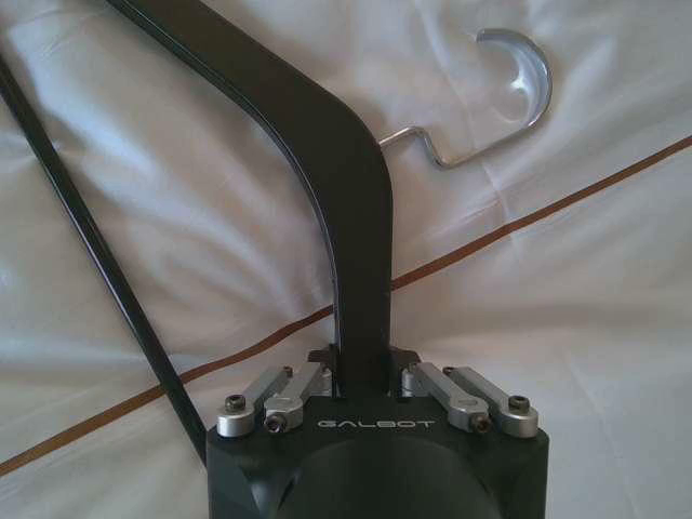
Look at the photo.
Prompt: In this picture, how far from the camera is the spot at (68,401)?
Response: 0.175 m

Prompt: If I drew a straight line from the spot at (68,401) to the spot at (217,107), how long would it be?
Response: 0.141 m

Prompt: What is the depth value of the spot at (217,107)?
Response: 0.187 m

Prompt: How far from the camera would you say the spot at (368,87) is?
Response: 0.201 m

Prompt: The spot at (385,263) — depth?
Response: 0.192 m

